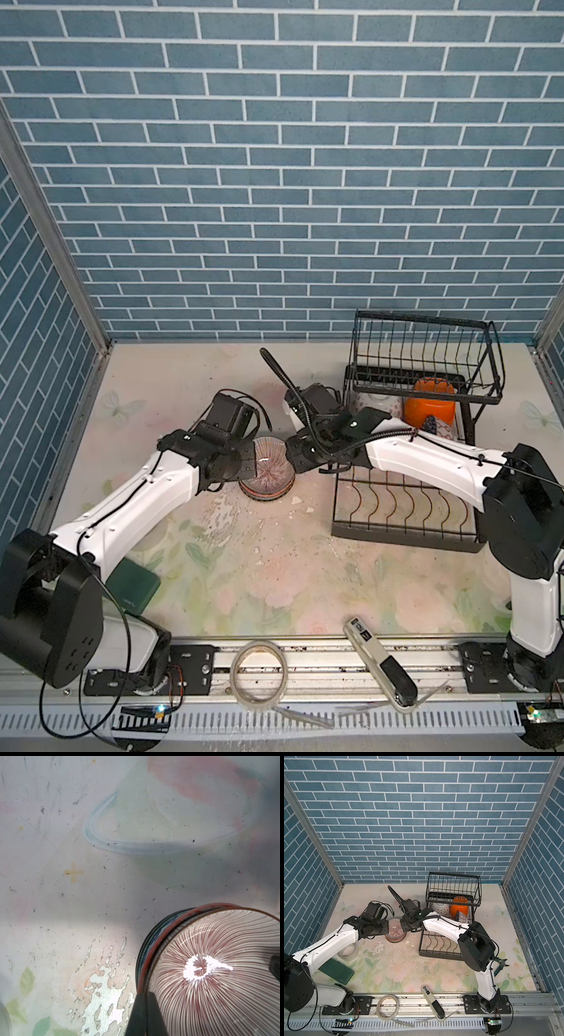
Relative to my fingers, the red-striped bowl at pixel x=217, y=974 is on my right.
The remaining forward travel before the fingers are even with the red-striped bowl at pixel x=217, y=974 is 4.1 cm.
